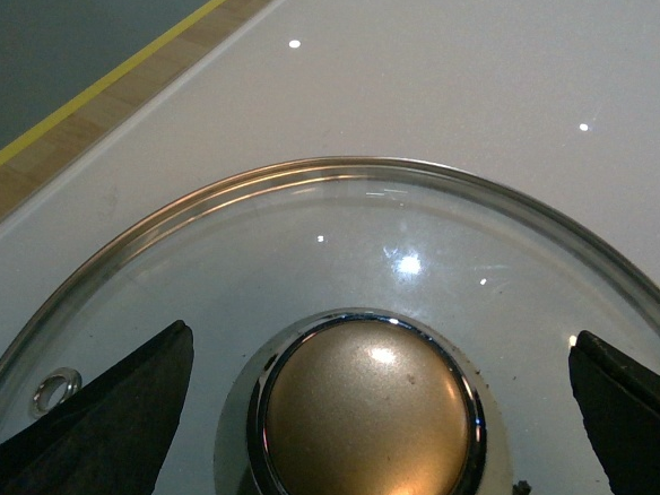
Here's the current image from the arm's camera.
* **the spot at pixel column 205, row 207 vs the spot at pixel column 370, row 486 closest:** The spot at pixel column 370, row 486.
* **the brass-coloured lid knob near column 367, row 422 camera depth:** 7.8 centimetres.
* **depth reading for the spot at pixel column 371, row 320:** 9.6 centimetres.
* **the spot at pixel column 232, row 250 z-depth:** 18.7 centimetres.
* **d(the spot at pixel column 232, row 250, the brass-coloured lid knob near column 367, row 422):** 12.2 centimetres.
